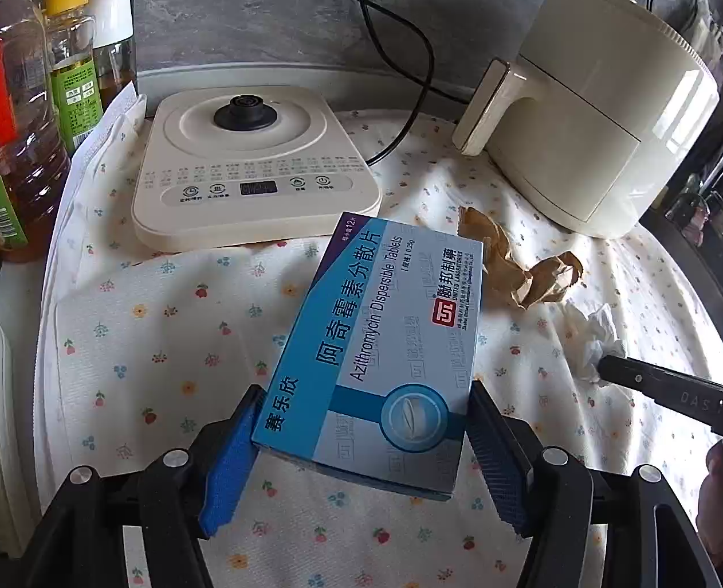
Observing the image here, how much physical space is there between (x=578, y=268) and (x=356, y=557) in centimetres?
23.5

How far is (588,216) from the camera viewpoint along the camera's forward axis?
0.303m

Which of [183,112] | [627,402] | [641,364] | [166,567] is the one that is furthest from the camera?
[183,112]

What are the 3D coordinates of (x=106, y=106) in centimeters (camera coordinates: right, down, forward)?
(-21.4, -15.9, 20.7)

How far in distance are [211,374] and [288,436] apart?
0.283 feet

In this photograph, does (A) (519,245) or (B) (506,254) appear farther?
(A) (519,245)

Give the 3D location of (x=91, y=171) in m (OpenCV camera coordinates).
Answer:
(-0.208, -0.095, 0.201)

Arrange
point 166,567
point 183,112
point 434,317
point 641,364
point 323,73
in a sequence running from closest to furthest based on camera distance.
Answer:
point 166,567, point 434,317, point 641,364, point 183,112, point 323,73

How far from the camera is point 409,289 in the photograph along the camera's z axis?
0.128 m

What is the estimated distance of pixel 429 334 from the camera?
117 mm

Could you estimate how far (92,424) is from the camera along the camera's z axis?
4.88 inches

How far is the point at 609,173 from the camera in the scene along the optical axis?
0.859ft

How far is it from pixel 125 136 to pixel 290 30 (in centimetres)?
20.1

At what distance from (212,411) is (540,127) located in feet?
1.182

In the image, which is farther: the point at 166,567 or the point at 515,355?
the point at 515,355

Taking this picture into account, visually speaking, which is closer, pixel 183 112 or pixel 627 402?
pixel 627 402

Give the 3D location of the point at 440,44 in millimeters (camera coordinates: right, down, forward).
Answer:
(98, -310, 351)

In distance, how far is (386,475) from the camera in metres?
0.090

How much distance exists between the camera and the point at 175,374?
157 millimetres

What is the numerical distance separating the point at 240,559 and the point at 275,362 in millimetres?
101

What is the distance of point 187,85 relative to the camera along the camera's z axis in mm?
291

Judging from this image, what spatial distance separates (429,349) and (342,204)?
13.7 cm

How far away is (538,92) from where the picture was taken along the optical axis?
0.272m
